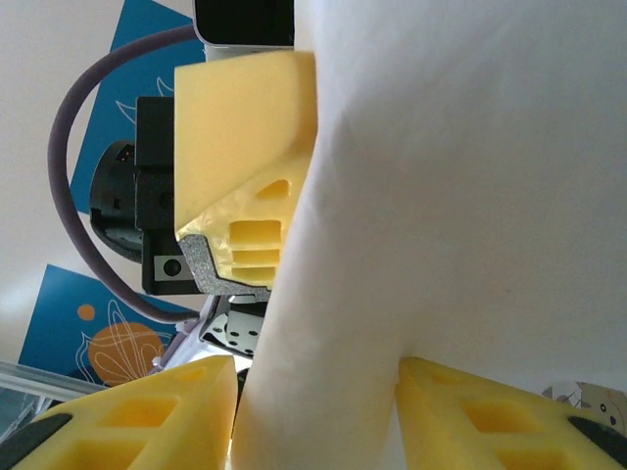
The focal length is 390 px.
Query: The napkin @ <441, 196> — depth? Reply in plain English.
Result: From where the picture was taken, the napkin @ <441, 196> is about 70 mm away.
Query: So how far away from us is the point at <355, 395> in this picture? Reply in plain English.
Result: Looking through the camera, the point at <355, 395> is about 84 mm away.
Query: Would you say the point at <390, 286> lies more than 130 mm from where the camera is?
Result: No.
Query: Say the depth of the point at <249, 338>. Reply in plain English.
Result: The camera depth at the point at <249, 338> is 249 mm.
Query: Tell me how far into the scene the point at <370, 264> sits, measured from the camera. Reply in plain English.
Result: From the lens, the point at <370, 264> is about 73 mm away.
Query: Estimate the distance between the camera and the point at <333, 375>. Reply in plain English.
Result: From the lens, the point at <333, 375> is about 81 mm away.
Query: Tell me if the point at <313, 435> is nearer to the camera than 180 mm.
Result: Yes.
